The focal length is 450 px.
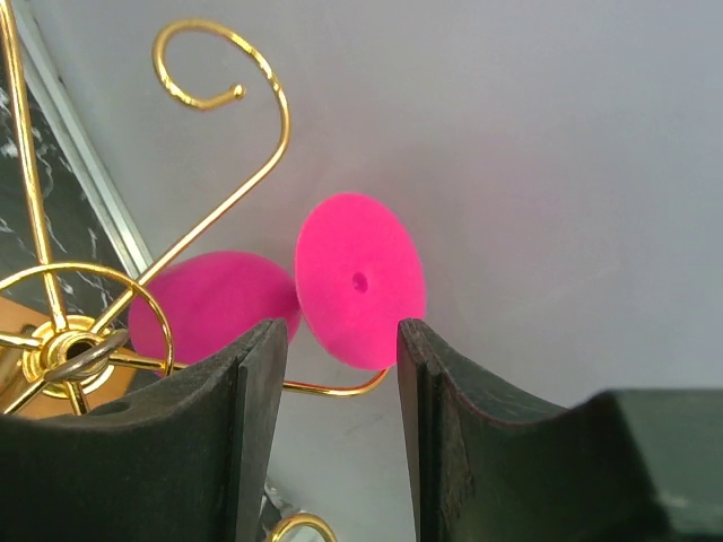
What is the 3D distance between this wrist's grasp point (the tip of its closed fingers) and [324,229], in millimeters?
44

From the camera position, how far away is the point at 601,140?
173 millimetres

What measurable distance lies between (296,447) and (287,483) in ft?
0.280

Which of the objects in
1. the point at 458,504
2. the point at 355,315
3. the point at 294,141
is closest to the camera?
the point at 458,504

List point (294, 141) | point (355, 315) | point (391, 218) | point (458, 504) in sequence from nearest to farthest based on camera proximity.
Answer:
1. point (458, 504)
2. point (355, 315)
3. point (391, 218)
4. point (294, 141)

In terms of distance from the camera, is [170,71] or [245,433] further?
[170,71]

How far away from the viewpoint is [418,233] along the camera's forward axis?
0.809 ft

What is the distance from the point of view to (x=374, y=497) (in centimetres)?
41.9

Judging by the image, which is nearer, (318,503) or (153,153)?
(153,153)

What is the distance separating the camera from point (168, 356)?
0.152 m

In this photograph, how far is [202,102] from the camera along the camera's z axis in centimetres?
15.5

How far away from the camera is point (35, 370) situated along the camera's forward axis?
4.81 inches

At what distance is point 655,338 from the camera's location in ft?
0.617

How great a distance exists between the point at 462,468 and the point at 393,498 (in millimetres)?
375

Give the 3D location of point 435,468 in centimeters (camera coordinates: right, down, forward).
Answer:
(1.4, 3.8, 8.8)

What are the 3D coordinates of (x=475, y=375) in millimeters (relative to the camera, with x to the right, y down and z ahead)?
(23, 21, 92)

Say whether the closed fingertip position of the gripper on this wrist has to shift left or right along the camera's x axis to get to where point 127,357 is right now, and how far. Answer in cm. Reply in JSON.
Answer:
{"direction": "left", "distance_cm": 6.5}

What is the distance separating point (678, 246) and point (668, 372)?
5.8cm

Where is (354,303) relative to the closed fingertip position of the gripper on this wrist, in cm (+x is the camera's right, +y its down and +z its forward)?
(0.5, -0.5, 3.2)

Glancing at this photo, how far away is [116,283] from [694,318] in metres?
0.454

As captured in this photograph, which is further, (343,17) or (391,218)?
(343,17)

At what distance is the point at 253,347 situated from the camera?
0.110 metres

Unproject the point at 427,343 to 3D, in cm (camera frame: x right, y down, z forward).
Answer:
(1.7, 1.7, 11.3)

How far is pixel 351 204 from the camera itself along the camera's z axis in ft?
0.615

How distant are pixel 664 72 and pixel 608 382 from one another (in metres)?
0.134

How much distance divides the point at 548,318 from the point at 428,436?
0.144 metres

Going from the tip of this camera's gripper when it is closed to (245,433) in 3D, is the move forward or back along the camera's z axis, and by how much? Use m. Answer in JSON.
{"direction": "back", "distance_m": 0.050}
